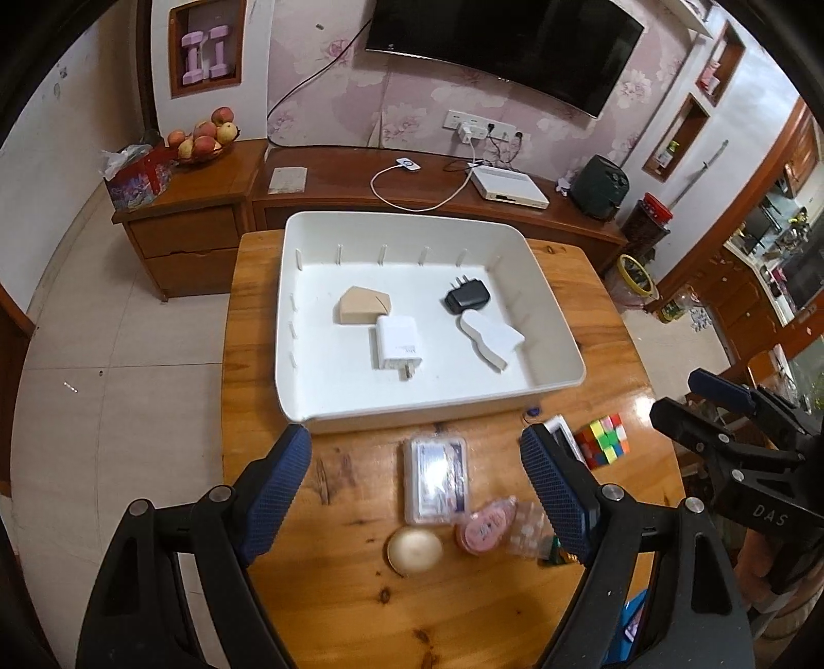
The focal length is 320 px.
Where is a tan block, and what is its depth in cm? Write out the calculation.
Position in the image: (358, 306)
Edges: (337, 305), (391, 305)
Apparent size = 391 - 337 = 54 px
Actual size: about 6.2 cm
Depth = focal length * actual size / apparent size = 320 * 6.2 / 54 = 36.7 cm
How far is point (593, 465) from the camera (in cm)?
31.2
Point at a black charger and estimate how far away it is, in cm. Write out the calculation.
Position in the image: (467, 296)
Edges: (455, 287), (478, 309)
Apparent size = sqrt((478 - 455)^2 + (309 - 287)^2) = 32 px
Actual size: about 4.2 cm
Depth = focal length * actual size / apparent size = 320 * 4.2 / 32 = 42.0 cm
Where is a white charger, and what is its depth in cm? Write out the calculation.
Position in the image: (398, 346)
Edges: (396, 316), (400, 378)
Apparent size = sqrt((400 - 396)^2 + (378 - 316)^2) = 62 px
Actual size: about 7.0 cm
Depth = focal length * actual size / apparent size = 320 * 7.0 / 62 = 36.1 cm
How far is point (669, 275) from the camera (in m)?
1.447
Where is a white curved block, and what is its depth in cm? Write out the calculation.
Position in the image: (490, 337)
Edges: (460, 317), (511, 352)
Apparent size = sqrt((511 - 460)^2 + (352 - 317)^2) = 62 px
Actual size: about 7.7 cm
Depth = focal length * actual size / apparent size = 320 * 7.7 / 62 = 39.7 cm
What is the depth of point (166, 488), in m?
0.683
